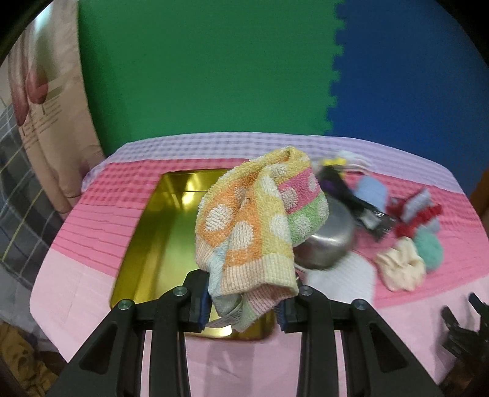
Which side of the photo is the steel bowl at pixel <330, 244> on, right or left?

right

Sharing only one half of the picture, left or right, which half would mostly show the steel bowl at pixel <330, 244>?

right

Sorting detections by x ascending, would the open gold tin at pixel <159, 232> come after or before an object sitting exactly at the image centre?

before

